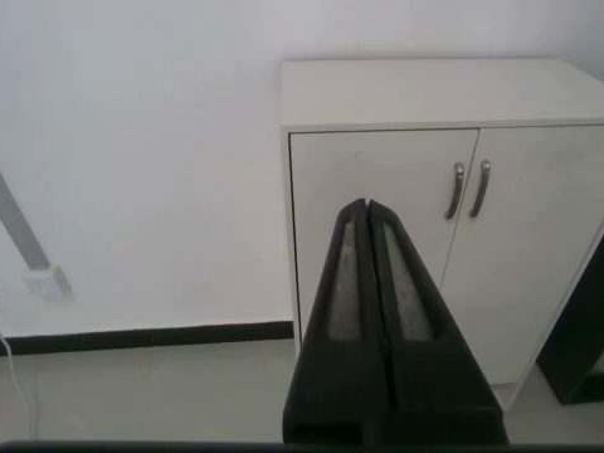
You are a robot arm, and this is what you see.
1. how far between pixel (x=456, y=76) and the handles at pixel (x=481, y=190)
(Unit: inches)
around 8.7 in
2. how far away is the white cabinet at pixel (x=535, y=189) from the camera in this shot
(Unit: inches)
around 24.8 in
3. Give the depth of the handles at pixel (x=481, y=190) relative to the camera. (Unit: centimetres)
around 61.1 cm
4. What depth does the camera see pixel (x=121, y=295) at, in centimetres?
around 113.9 cm
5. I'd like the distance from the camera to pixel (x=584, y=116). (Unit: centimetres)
around 55.9 cm
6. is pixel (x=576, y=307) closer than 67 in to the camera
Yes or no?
yes
